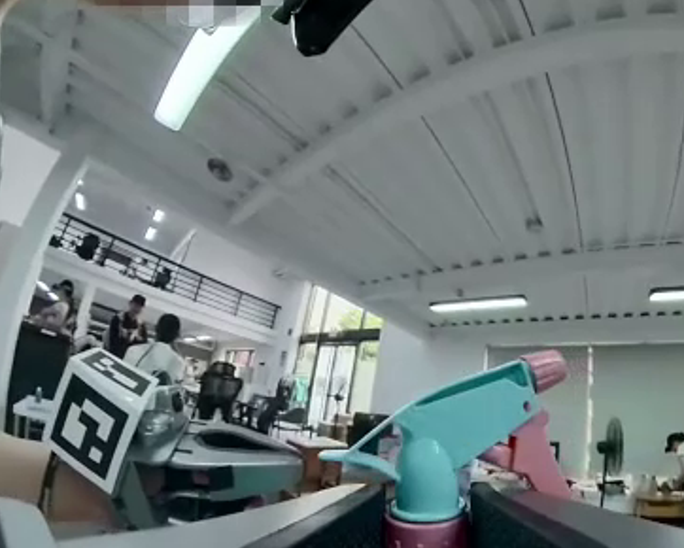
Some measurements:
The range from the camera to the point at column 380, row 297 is 3718 millimetres.
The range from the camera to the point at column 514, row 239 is 2268 millimetres.
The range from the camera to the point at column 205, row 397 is 2918 millimetres.
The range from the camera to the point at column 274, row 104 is 1870 millimetres.
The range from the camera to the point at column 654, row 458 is 1635 millimetres.
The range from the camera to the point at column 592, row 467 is 2186 millimetres.
